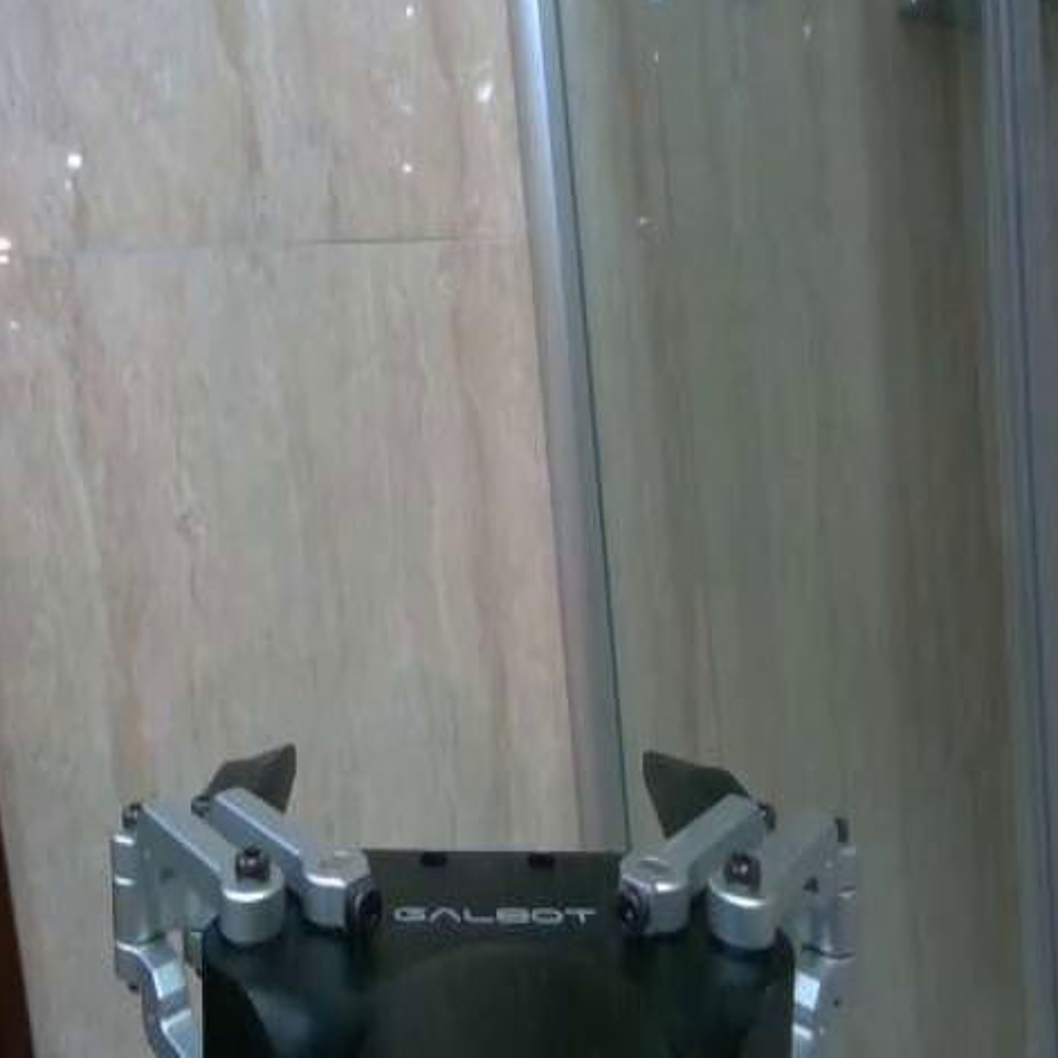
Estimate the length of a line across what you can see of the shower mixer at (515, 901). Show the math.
Real span ≈ 15.3 cm
Edge pixels: (113, 901), (856, 901)
Span in the image = 856 − 113 = 743 px
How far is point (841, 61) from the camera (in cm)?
48.3
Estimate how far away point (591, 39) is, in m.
0.685
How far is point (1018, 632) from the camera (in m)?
0.423
